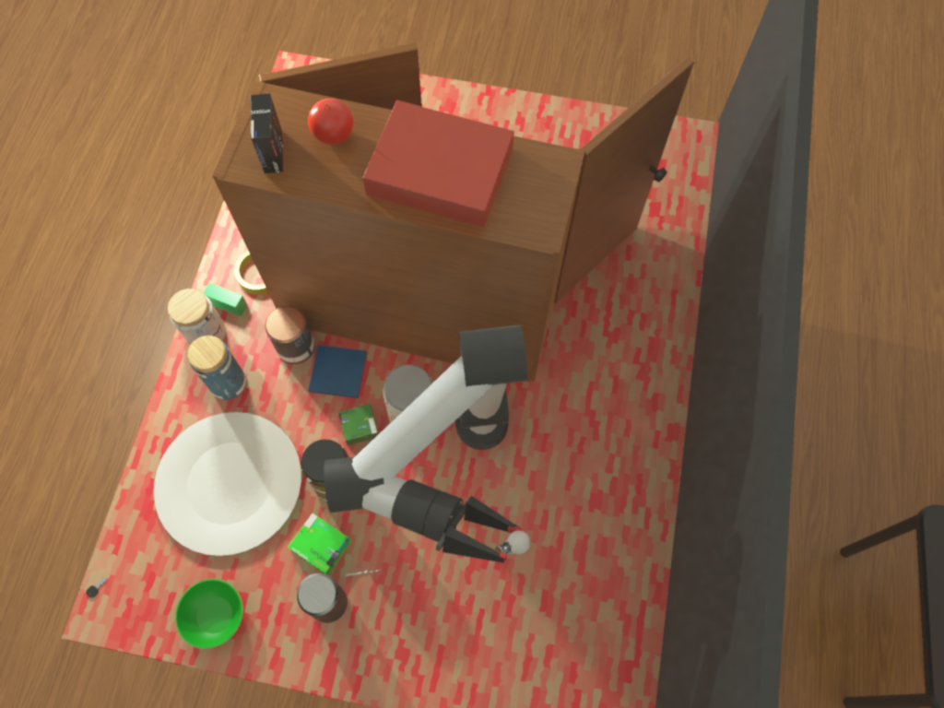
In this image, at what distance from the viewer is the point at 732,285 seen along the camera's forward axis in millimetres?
1409

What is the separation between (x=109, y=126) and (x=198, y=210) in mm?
472

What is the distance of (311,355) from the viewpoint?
1631mm

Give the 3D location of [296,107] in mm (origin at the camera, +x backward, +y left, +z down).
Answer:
(-1263, 261, -366)

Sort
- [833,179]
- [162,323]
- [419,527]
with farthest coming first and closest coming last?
[833,179] > [162,323] > [419,527]

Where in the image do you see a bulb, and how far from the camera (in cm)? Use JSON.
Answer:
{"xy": [514, 543], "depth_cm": 113.2}

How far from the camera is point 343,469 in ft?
3.856

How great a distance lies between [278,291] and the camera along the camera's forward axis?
1.527 m

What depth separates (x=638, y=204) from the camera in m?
1.624

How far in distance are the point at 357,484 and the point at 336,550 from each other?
13.76 inches

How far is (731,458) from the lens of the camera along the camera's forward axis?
47.31 inches

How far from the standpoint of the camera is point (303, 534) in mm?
1478

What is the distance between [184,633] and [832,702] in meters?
1.630

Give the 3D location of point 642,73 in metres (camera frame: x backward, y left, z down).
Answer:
(-2.935, -0.587, -0.969)

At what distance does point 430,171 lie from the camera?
1.167m

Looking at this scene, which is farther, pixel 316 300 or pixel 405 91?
pixel 316 300

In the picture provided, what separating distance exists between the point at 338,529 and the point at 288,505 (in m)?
0.100

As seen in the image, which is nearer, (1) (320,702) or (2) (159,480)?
(2) (159,480)
